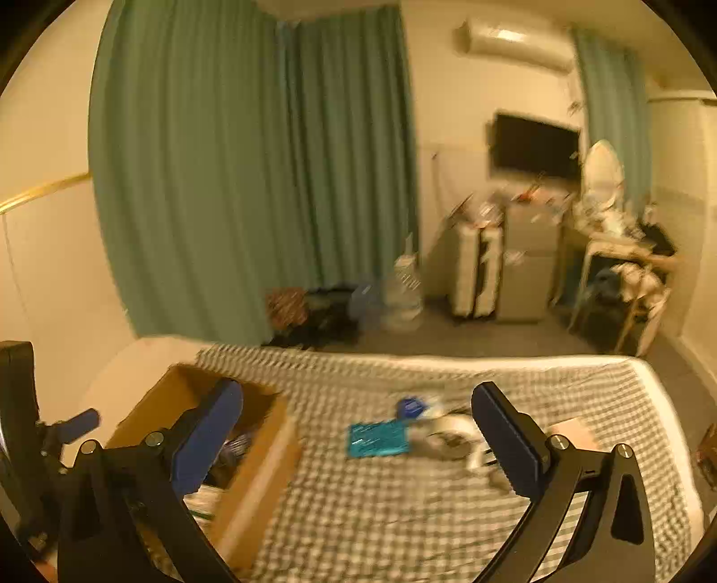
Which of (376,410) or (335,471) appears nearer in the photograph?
(335,471)

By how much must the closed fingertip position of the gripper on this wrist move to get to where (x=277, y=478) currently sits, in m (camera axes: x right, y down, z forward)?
(-0.115, 0.201, 0.173)

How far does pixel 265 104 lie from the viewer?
4.552ft

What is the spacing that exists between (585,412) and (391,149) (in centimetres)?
187.7

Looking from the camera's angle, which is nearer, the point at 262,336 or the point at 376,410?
the point at 376,410

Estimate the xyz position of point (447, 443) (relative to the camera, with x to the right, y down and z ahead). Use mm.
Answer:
(137, 229, 388)

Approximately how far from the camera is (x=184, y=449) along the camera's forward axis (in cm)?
6.4

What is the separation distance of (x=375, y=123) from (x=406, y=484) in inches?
78.55

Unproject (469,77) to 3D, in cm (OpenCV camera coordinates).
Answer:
(73.7, -154.3, 132.4)

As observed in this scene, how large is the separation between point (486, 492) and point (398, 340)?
1.295 meters

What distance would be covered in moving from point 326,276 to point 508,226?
1.418 metres

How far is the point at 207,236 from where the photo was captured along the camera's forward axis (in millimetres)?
1039

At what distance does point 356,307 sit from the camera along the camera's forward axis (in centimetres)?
171.6

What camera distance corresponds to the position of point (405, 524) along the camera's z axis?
281 millimetres

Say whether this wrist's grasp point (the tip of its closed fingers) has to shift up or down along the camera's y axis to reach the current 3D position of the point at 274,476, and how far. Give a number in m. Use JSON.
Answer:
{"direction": "down", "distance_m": 0.190}

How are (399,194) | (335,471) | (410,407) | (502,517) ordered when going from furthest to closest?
(399,194) → (410,407) → (335,471) → (502,517)

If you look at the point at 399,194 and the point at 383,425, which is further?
the point at 399,194

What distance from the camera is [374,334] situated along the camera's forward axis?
65.23 inches

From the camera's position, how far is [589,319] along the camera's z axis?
1497mm

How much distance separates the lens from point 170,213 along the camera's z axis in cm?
82.4

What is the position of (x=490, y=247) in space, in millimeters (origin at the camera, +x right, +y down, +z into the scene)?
(741, -310, 1457)

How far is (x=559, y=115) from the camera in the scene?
1267 millimetres

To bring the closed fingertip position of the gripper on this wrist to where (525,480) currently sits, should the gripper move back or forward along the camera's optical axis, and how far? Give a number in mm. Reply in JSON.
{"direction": "back", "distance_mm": 68}

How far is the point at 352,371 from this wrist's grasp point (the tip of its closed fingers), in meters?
0.421

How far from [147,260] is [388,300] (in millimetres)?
1264

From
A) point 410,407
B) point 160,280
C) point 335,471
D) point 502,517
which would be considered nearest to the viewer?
point 502,517

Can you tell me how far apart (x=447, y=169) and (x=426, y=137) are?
0.271 metres
